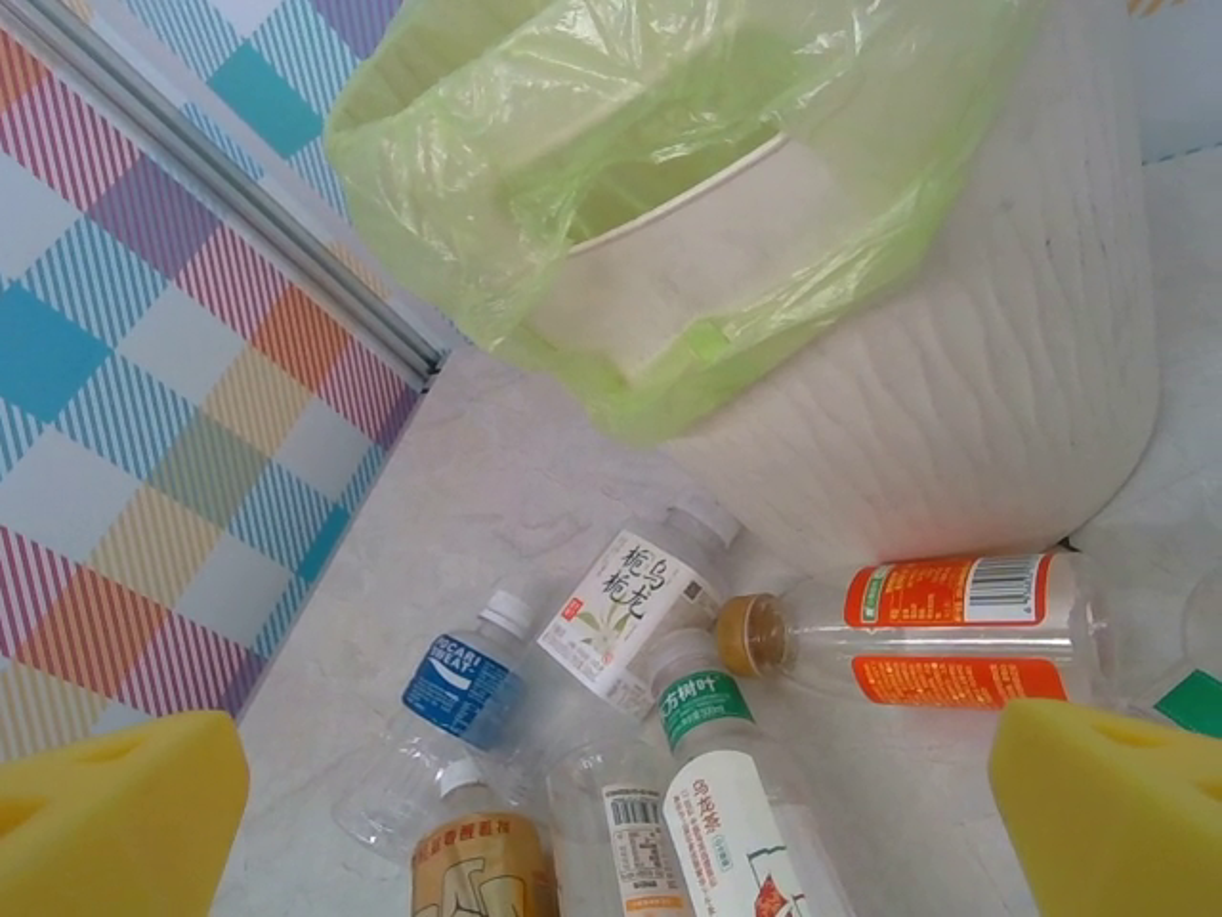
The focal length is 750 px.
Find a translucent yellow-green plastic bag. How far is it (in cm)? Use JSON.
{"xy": [642, 195], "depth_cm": 19.4}
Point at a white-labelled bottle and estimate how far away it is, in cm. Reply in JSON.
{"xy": [739, 816], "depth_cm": 27.8}
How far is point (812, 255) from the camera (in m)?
0.20
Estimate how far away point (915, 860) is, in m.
0.29
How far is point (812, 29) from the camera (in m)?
0.16
